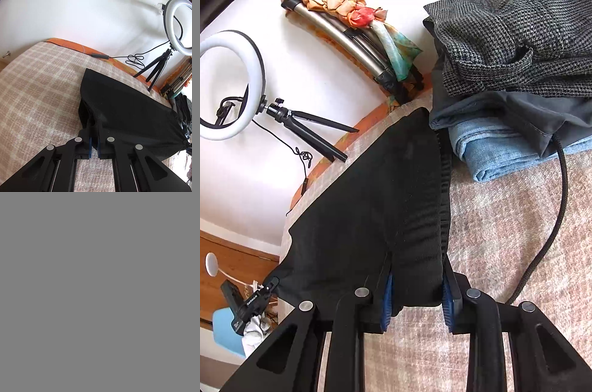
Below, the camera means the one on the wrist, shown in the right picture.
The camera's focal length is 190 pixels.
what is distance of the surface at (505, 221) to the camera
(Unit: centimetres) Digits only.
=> 11.9
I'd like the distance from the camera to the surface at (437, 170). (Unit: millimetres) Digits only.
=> 152
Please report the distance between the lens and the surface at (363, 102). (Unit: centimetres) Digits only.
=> 37.1
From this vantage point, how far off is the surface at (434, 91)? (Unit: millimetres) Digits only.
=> 164
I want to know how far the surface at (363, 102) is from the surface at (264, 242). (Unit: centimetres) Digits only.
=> 181.7
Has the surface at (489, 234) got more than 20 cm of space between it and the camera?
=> No
